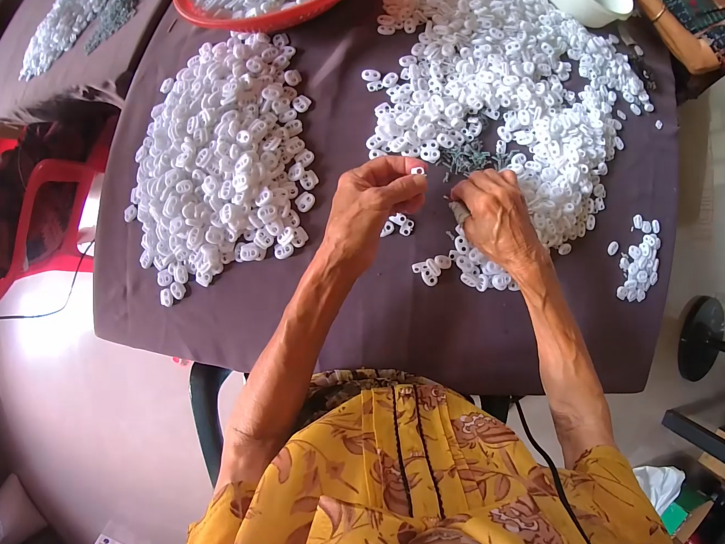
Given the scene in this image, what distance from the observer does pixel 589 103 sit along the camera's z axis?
1.185 ft

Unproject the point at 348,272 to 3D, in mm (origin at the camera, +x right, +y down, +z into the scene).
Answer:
(-12, 0, 298)

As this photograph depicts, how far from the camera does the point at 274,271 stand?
377 millimetres

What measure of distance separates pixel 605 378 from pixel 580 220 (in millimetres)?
275

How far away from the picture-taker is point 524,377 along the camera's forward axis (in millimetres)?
397

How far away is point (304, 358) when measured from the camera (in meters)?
0.314

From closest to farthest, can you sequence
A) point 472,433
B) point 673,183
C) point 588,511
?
point 588,511 < point 472,433 < point 673,183

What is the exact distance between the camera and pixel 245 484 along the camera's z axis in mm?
217

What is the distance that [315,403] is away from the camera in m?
0.356

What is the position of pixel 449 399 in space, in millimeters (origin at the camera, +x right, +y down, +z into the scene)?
(88, 133, 325)

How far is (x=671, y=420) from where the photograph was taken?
90.5 cm

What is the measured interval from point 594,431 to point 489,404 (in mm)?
188

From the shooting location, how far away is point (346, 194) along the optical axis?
0.967ft

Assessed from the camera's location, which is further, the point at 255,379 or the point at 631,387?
the point at 631,387

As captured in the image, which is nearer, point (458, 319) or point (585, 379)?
point (585, 379)

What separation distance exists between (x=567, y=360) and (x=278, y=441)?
0.315 m

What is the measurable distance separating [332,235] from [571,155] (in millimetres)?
322

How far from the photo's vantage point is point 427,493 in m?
0.206

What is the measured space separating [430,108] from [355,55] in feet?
0.395

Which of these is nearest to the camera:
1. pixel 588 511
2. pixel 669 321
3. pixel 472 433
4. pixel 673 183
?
pixel 588 511

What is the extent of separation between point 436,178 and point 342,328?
0.678 feet

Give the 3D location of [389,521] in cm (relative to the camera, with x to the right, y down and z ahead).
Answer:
(0.9, 14.6, 15.9)

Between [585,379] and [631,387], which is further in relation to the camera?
[631,387]
